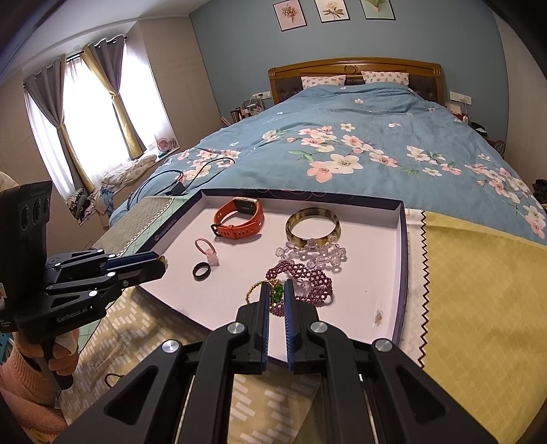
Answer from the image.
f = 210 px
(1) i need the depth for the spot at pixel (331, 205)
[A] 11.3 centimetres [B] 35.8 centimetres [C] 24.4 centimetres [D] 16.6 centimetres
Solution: C
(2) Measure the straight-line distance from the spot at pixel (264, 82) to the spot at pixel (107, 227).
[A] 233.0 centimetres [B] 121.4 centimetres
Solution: A
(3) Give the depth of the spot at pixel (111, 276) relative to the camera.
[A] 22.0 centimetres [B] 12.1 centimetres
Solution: B
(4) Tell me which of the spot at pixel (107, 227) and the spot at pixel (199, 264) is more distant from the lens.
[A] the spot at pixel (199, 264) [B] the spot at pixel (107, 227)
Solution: B
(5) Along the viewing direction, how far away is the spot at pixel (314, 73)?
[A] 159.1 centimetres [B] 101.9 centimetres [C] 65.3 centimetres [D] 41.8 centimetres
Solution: A
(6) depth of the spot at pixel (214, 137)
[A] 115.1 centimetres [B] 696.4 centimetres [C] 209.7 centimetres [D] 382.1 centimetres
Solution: A
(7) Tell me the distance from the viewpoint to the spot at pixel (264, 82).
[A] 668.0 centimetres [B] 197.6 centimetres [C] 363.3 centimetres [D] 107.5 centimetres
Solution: B
